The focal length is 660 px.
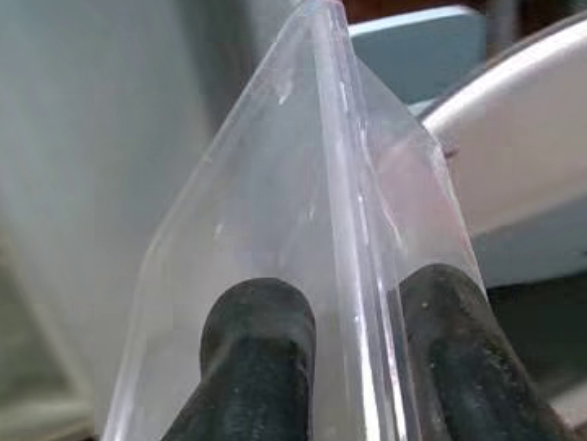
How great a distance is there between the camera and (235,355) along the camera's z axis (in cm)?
7.3

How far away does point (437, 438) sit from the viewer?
66 mm

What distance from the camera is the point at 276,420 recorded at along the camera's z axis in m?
0.06

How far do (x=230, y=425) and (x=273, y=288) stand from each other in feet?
0.08

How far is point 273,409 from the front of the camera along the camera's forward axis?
0.210 feet

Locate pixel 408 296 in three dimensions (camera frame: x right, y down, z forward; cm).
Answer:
(1.6, 1.0, 8.9)

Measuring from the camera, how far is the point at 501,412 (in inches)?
2.48

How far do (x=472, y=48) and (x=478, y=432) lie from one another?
798 millimetres

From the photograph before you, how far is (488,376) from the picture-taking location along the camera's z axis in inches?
2.68

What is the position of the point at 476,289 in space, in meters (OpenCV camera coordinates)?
(0.025, 0.010, 0.090)

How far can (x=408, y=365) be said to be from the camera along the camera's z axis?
0.08m

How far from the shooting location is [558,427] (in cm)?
6.3

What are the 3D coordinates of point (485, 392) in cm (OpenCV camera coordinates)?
(1.9, 1.8, 6.6)

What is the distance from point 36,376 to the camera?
2.881 feet

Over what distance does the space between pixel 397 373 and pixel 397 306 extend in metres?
0.01
